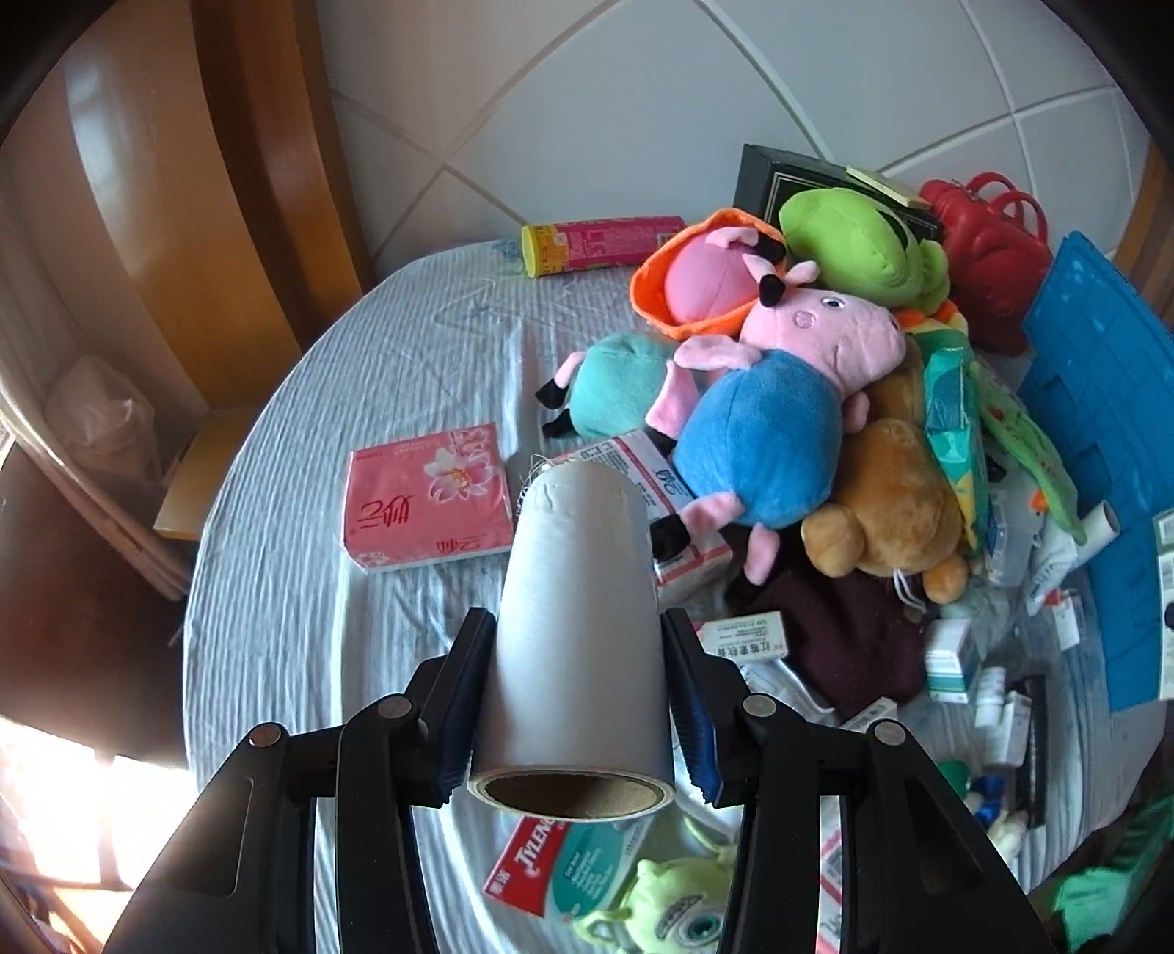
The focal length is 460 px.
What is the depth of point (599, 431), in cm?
33.7
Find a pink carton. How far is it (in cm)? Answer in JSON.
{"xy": [430, 498], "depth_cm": 28.4}
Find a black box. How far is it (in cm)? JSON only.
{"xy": [772, 177], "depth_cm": 39.7}
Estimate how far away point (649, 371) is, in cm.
31.5
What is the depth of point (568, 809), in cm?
9.9
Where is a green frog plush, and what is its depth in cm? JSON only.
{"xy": [870, 256], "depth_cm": 26.2}
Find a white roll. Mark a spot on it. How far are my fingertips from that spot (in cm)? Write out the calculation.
Where the fingertips would meet: pixel (582, 621), depth ≈ 13.1 cm
White roll: pixel (572, 733), depth ≈ 8.1 cm
Forward = object depth - fingertip depth = 8.1 - 13.1 = -5.0 cm
Right of the fingertips ≈ -0.2 cm
Down from the fingertips ≈ 1.0 cm
Straight-line distance = sqrt(forward^2 + right^2 + down^2) = sqrt((-5.0)^2 + (-0.2)^2 + 1.0^2) = 5.1 cm
